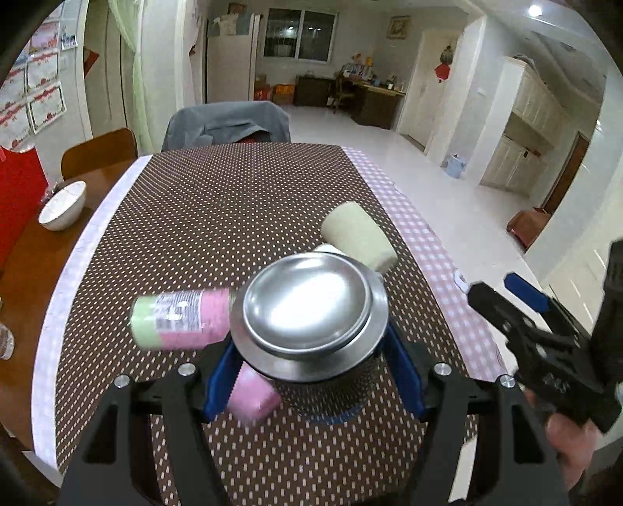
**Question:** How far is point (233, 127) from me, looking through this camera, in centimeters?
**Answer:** Roughly 78.6 centimeters.

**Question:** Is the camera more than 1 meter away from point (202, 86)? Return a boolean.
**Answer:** True

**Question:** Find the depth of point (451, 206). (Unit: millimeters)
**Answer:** Roughly 2121 millimeters.

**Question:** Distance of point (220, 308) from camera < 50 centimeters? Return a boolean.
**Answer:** True

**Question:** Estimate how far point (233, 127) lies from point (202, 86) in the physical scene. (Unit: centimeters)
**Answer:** Roughly 276.7 centimeters.

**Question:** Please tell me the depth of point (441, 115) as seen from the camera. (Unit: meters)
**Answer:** Roughly 2.511 meters.

